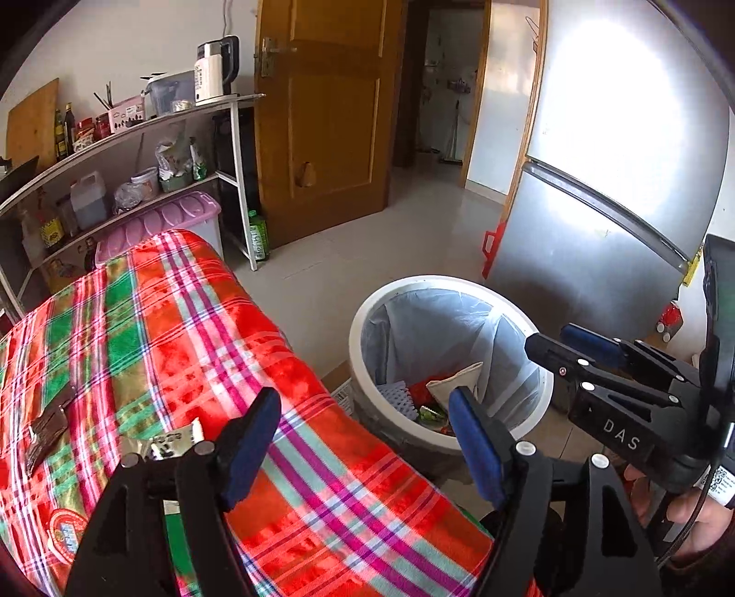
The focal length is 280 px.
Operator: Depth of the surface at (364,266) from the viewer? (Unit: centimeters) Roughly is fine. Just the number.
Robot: 123
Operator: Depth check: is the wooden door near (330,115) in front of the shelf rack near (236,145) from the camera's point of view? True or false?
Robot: False
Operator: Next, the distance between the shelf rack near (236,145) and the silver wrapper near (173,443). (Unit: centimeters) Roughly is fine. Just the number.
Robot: 97
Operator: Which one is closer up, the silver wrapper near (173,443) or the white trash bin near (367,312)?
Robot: silver wrapper
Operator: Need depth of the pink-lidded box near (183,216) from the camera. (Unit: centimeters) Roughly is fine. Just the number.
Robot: 85
